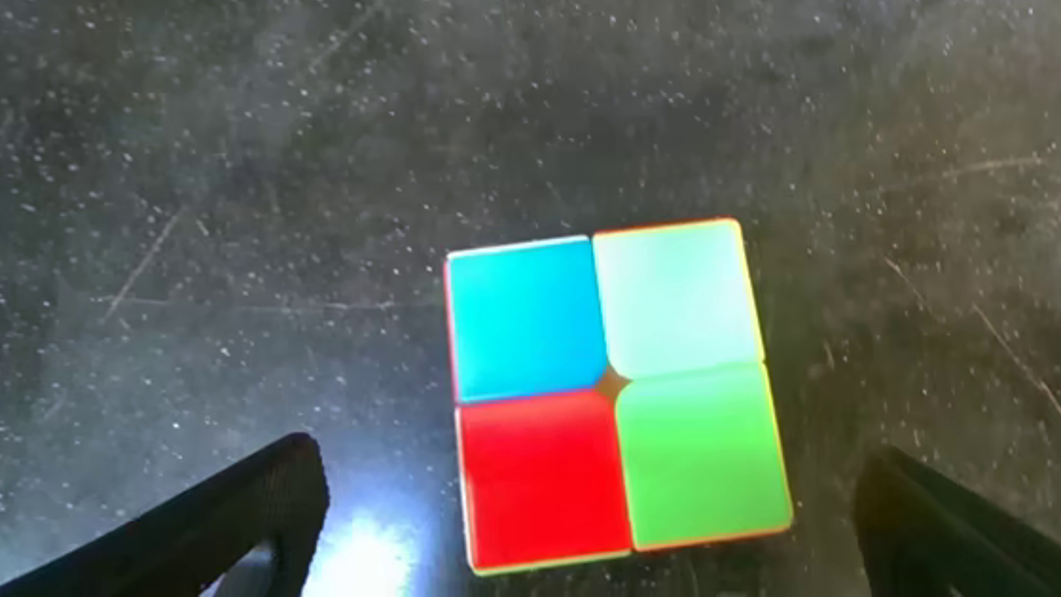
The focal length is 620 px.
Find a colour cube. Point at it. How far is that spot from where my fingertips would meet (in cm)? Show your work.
Where the fingertips would meet: pixel (593, 452), depth ~ 9.9 cm
Colour cube: pixel (622, 461), depth ~ 9.3 cm
Forward = object depth - fingertip depth = 9.3 - 9.9 = -0.6 cm
Right of the fingertips ~ 0.4 cm
Down from the fingertips ~ 0.0 cm
Distance = sqrt(forward**2 + right**2 + down**2) = sqrt((-0.6)**2 + 0.4**2 + 0.0**2) = 0.7 cm
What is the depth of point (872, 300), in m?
0.147
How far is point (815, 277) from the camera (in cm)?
14.9
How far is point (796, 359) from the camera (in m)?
0.145
